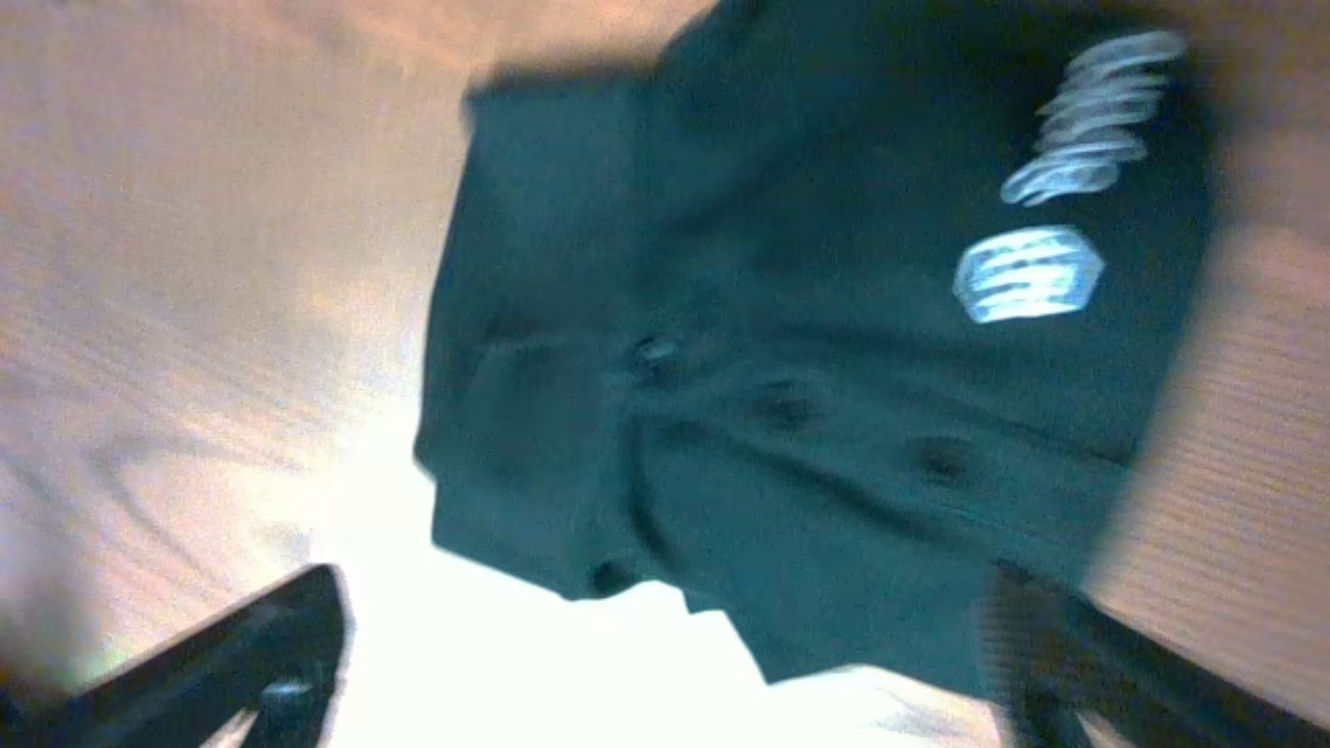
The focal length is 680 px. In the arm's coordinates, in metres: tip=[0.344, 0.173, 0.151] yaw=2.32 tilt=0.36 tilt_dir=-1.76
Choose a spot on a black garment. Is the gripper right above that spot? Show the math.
Black garment: pixel (736, 422)
Going straight down, the gripper lands at: (740, 434)
Gap right in the image ~ -0.002 m
Gap up in the image ~ 0.003 m
Image right, in the arm's axes = (cos(yaw), sin(yaw)) = (cos(2.32), sin(2.32)) = (-0.681, 0.732)
Image up, in the arm's axes = (-sin(yaw), cos(yaw)) = (-0.732, -0.681)
Move = gap right * image right + gap up * image up = -0.002 * (-0.681, 0.732) + 0.003 * (-0.732, -0.681) = (-0.001, -0.004) m
New position = tip + move = (0.344, 0.173) + (-0.001, -0.004) = (0.343, 0.169) m
Length of the move = sqrt((-0.001)**2 + (-0.004)**2) = 0.004 m
Lined up (within 0.02 m)? 0.004 < 0.02, so yes
